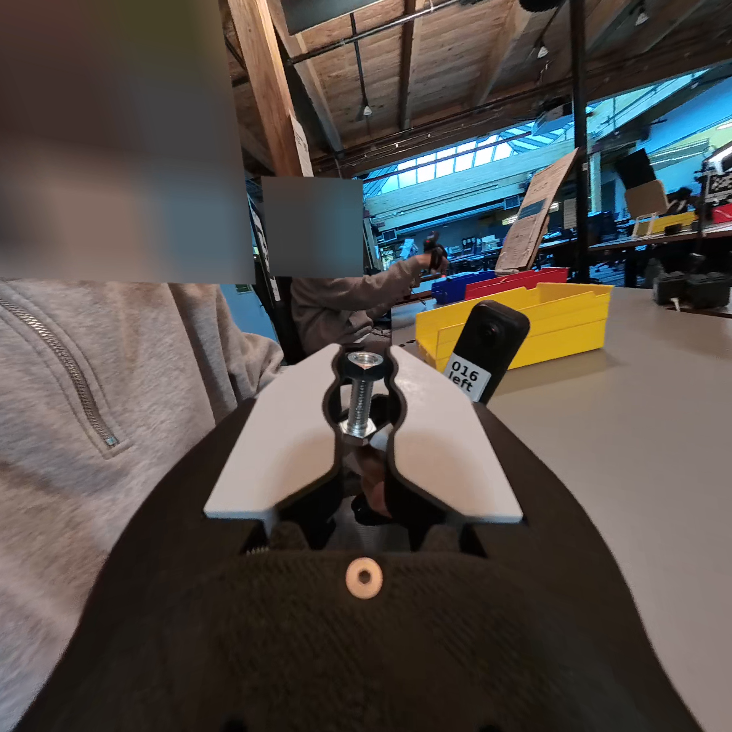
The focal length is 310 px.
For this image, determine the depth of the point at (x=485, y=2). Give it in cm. About 333.9 centimeters from the camera.
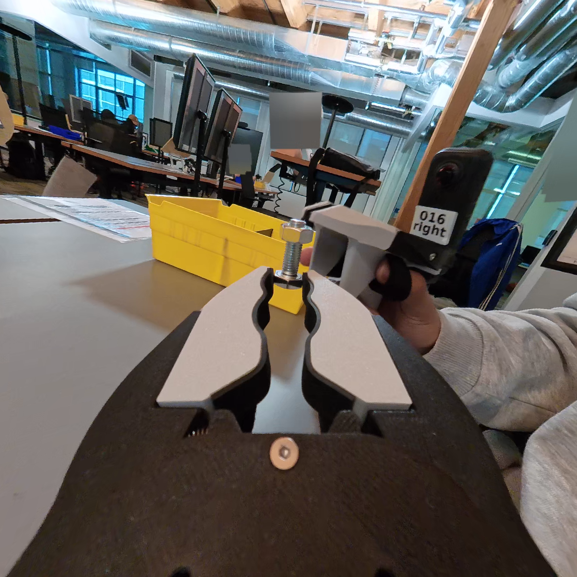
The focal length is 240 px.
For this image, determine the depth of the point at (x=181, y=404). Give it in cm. About 6.3 centimeters from the camera.
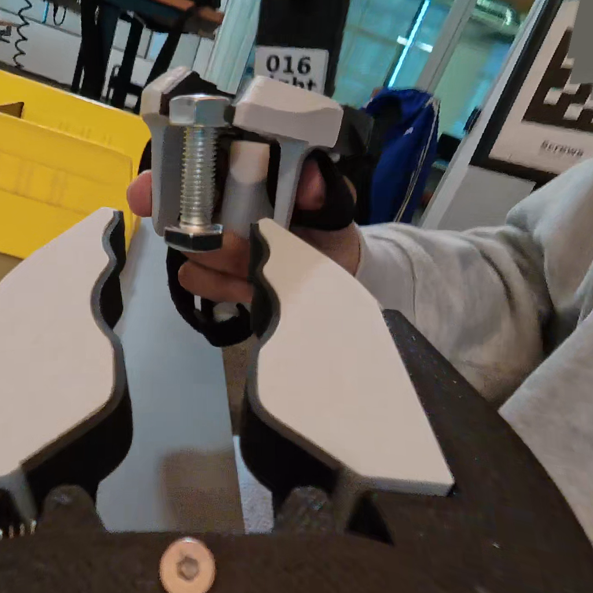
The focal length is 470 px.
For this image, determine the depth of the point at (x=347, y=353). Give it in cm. About 8.7 centimeters from the camera.
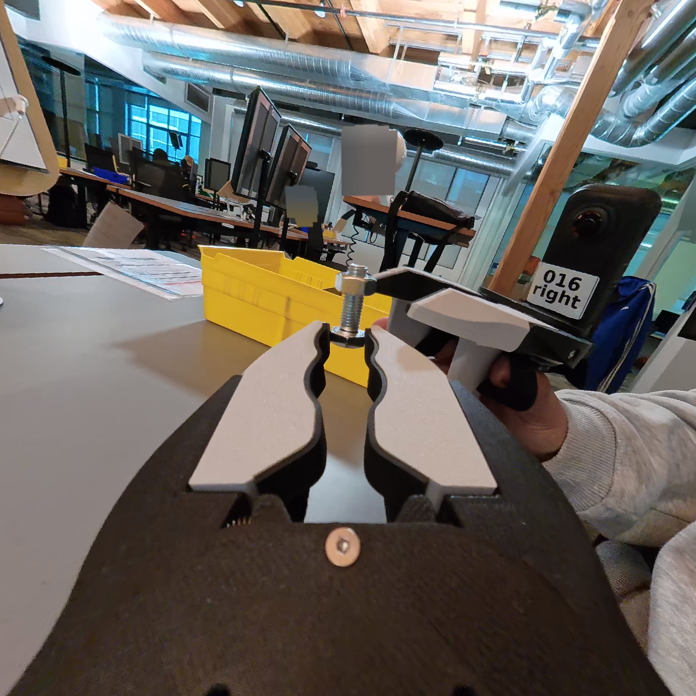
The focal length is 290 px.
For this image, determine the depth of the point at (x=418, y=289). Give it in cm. About 15.7 centimeters from the camera.
